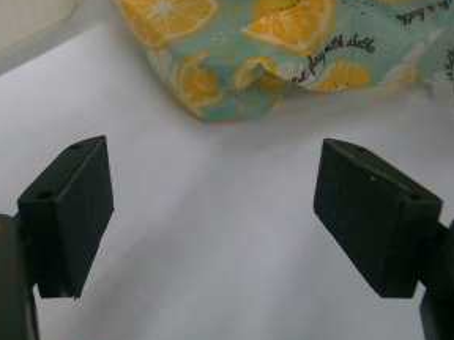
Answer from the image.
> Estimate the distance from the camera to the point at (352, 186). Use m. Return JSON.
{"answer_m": 0.095}
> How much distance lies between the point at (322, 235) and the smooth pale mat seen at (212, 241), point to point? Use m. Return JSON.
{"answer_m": 0.054}
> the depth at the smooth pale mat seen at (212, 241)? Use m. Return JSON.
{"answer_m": 0.151}
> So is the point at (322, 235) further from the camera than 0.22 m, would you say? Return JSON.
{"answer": false}
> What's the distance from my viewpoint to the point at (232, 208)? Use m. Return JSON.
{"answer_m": 0.162}
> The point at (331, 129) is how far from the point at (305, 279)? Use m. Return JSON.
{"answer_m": 0.091}
